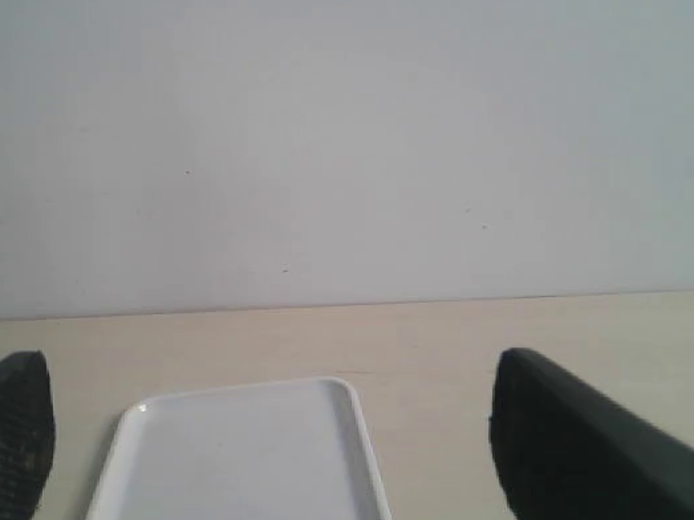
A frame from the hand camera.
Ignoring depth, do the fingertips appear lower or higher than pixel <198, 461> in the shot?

higher

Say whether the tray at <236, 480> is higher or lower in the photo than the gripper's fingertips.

lower

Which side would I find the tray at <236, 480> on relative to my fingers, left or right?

left

